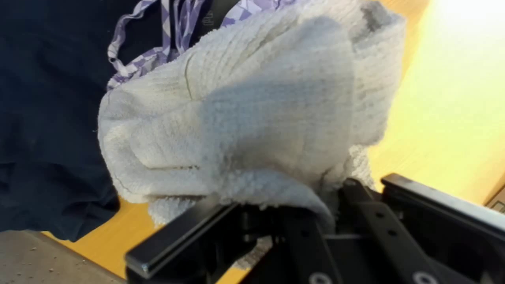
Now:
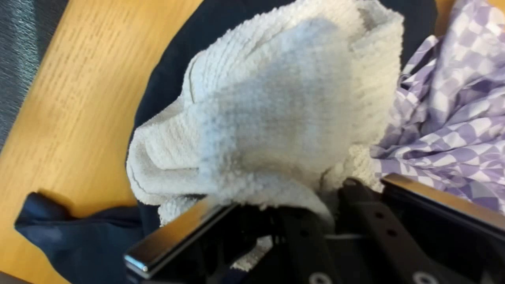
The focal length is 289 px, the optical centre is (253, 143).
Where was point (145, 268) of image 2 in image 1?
on the gripper
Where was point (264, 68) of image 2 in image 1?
moved
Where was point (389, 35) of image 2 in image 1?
moved
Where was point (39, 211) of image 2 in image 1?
out of view
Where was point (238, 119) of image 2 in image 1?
moved
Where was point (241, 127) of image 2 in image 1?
moved
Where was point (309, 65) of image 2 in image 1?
moved
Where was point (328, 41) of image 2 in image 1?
moved
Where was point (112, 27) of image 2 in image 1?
out of view
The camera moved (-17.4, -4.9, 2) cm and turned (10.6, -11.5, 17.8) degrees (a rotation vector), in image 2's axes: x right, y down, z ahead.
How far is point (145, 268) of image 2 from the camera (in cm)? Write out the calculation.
Match in image 1: it moves with the camera, so can't triangulate
Depth: about 7.8 cm
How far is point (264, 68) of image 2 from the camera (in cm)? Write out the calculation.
Match in image 1: it moved, so can't triangulate
Depth: about 11.6 cm
